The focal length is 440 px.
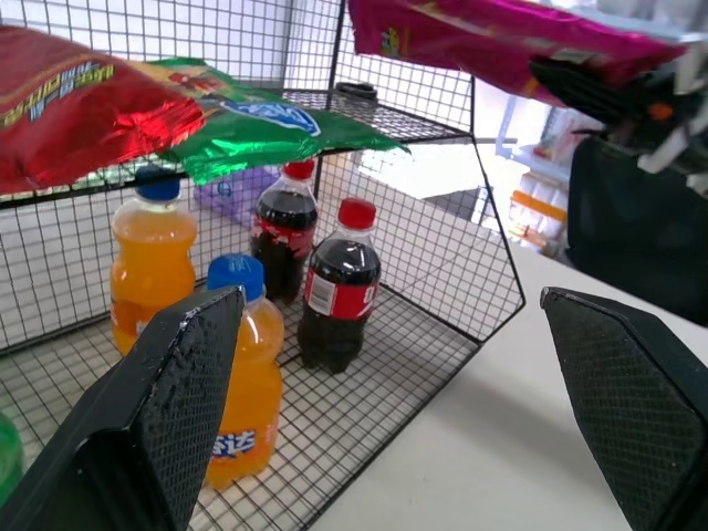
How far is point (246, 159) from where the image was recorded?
17.3 cm

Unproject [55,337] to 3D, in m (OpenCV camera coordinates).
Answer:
(-0.244, 0.058, 0.353)

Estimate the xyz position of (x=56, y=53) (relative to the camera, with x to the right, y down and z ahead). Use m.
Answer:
(-0.115, -0.084, 0.167)

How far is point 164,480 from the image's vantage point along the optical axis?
0.203 feet

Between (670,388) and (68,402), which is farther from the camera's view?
(68,402)

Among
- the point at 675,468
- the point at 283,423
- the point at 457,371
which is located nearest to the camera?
the point at 675,468

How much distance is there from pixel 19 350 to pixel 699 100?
1.669ft

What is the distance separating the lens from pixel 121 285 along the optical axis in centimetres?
30.8

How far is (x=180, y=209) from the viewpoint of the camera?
31.0 centimetres

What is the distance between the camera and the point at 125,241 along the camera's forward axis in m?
0.288

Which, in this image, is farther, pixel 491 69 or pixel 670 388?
pixel 491 69

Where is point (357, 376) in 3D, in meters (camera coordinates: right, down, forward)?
(0.004, 0.097, 0.386)

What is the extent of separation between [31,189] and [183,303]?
0.081 metres

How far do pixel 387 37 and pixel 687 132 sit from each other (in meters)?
0.220

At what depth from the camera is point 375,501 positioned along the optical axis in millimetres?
290

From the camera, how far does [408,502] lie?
0.962ft

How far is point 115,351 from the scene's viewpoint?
35.1cm

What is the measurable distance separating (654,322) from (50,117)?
0.177m

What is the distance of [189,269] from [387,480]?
0.213m

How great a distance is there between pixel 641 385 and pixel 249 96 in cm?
27.9

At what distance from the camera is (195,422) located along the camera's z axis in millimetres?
72

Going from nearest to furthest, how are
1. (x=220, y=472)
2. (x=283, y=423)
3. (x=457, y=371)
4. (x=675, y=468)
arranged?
1. (x=675, y=468)
2. (x=220, y=472)
3. (x=283, y=423)
4. (x=457, y=371)
